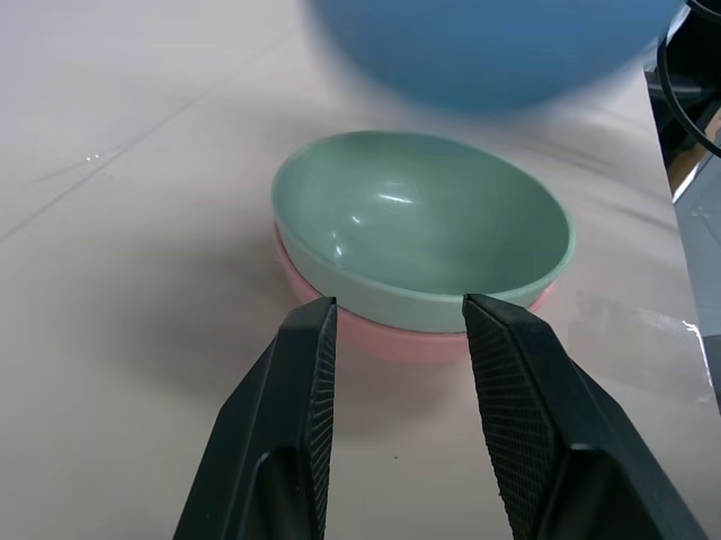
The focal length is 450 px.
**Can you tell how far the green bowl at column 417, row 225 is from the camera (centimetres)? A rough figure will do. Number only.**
26

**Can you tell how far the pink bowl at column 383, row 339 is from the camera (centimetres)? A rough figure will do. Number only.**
17

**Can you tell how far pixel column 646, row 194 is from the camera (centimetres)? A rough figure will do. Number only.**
36

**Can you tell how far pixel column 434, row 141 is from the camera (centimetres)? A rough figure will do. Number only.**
25

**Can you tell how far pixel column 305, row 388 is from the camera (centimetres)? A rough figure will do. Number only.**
7

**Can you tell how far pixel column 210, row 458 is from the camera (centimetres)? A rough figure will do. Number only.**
6

